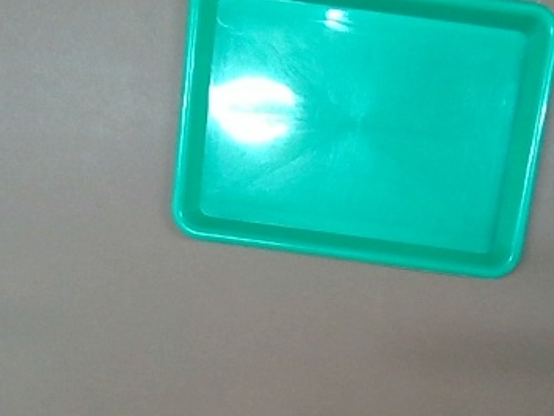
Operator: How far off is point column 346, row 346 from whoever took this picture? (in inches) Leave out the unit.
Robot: 24
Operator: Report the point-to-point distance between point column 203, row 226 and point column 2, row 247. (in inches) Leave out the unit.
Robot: 8
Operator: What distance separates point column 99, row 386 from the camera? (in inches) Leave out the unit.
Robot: 25
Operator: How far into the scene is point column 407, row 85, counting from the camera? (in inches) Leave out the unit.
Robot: 23
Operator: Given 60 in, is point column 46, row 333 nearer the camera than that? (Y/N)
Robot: Y.
